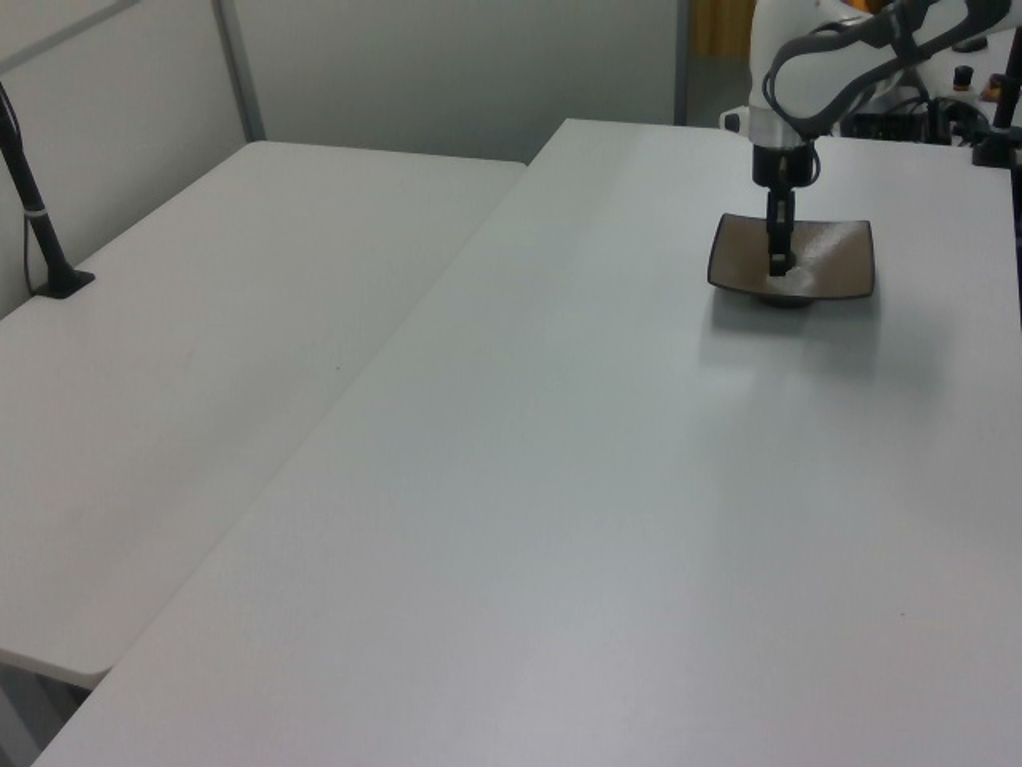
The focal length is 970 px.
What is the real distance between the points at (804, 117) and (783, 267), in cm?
27.3
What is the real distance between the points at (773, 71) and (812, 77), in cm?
5.7
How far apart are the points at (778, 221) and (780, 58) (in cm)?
22.1
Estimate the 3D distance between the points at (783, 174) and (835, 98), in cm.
19.0
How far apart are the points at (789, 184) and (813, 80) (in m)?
0.207
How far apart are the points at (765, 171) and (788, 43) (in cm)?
16.1
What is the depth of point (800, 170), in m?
1.223
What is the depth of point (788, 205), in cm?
123.9
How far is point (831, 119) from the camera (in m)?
1.059
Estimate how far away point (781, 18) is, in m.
1.126
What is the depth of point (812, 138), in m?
1.201
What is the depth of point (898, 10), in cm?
97.1
